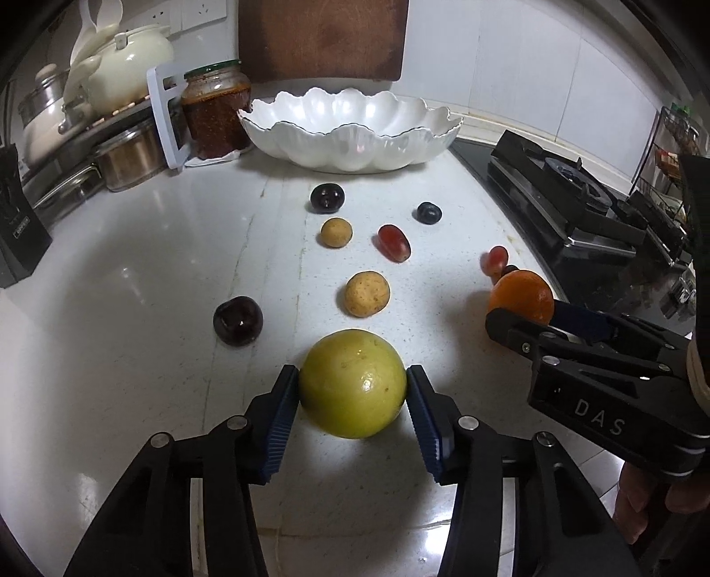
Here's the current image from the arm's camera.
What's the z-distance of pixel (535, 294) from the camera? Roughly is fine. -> The scene depth at pixel (535, 294) is 129 millimetres.
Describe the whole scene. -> Two black grippers are working over a white kitchen counter, one holding a yellow-green round fruit and the other by an orange one. Several smaller round fruits in dark, tan and red colours are scattered across the counter. A white scalloped bowl, a jar and pots sit toward the back, with a black gas stove on the right.
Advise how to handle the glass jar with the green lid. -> Grip it firmly around its body and keep it upright, since glass can break if dropped.
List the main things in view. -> There are round fruits of various colours, a white scalloped bowl, a jar with a green lid, pots, a brown board, a gas stove and black grippers.
